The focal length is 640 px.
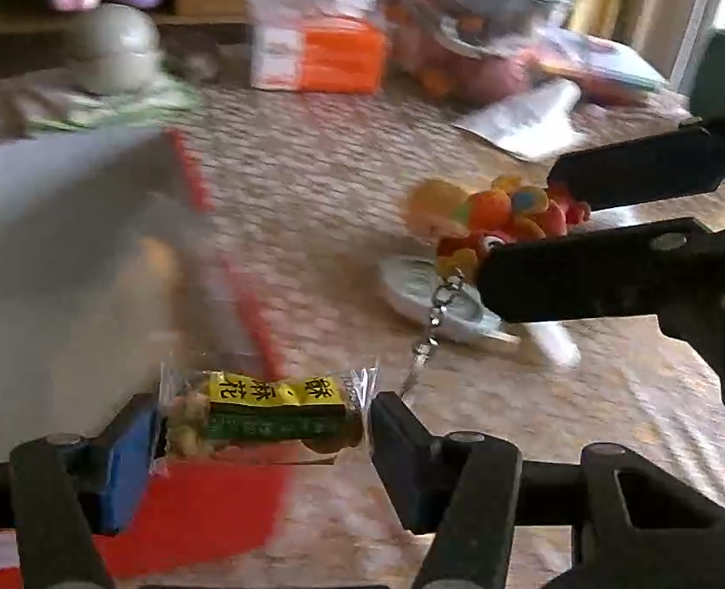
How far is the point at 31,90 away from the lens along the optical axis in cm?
54.4

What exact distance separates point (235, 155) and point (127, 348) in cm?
30.7

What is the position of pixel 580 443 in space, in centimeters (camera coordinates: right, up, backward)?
(13.2, -8.9, -36.6)

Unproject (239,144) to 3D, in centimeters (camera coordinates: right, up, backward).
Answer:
(-10.6, 13.2, -54.7)

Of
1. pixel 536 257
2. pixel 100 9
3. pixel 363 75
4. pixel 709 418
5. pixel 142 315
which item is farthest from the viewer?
pixel 363 75

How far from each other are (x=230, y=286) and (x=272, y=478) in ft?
0.257

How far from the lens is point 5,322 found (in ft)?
1.141

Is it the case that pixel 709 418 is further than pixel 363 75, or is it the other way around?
pixel 363 75

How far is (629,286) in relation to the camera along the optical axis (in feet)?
0.392

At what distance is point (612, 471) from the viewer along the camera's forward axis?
9.2 cm

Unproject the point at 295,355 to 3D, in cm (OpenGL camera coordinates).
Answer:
(-3.9, -3.6, -38.0)

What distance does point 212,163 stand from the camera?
516mm

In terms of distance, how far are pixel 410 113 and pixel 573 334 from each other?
312 millimetres

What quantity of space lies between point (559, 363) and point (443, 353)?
78 mm

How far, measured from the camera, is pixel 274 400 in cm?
15.0

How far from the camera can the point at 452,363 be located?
39.8 centimetres

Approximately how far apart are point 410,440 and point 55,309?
1.030 feet

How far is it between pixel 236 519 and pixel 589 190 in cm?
17.9

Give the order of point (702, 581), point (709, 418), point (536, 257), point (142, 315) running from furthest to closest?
1. point (709, 418)
2. point (142, 315)
3. point (536, 257)
4. point (702, 581)

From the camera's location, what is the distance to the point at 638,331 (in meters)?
0.452

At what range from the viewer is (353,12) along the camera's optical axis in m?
0.619

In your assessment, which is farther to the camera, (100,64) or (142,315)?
(100,64)

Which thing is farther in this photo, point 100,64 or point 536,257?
point 100,64
